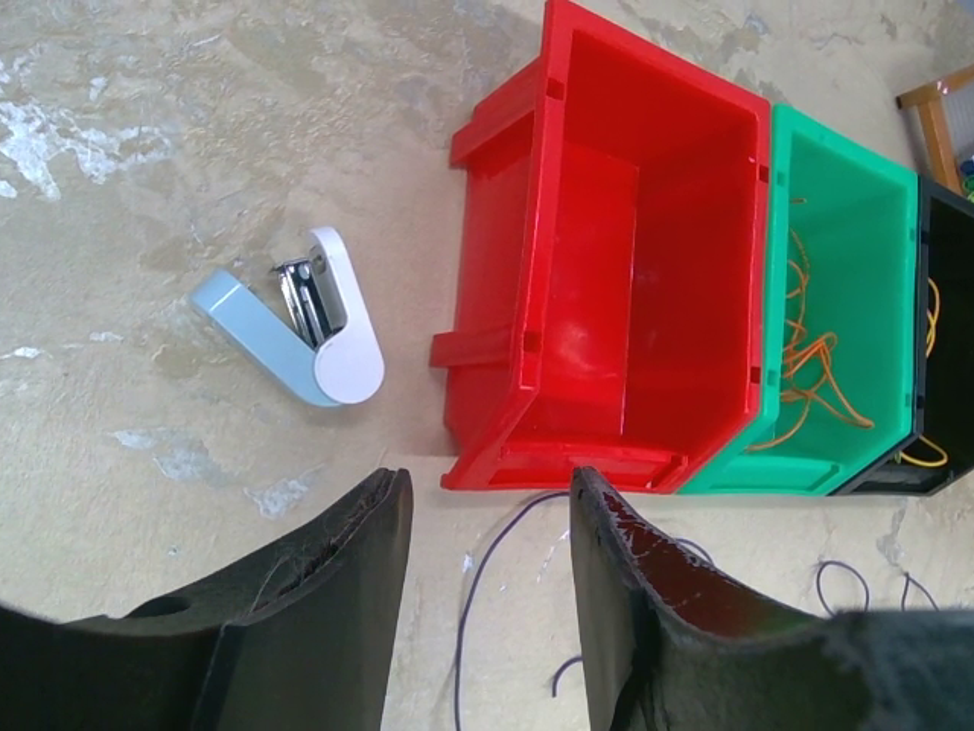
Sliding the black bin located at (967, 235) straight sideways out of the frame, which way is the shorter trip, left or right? right
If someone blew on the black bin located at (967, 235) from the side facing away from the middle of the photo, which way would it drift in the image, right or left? left
